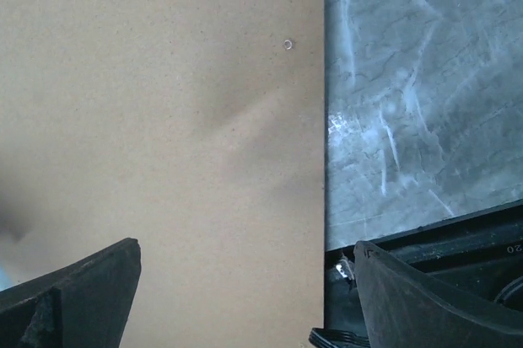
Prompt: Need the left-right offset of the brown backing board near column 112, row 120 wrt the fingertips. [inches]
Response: left: 2.9 inches

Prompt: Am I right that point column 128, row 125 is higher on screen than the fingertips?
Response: yes

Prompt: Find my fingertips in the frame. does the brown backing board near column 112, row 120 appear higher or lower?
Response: higher

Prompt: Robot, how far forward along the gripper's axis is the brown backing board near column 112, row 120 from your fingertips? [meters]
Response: ~0.077 meters

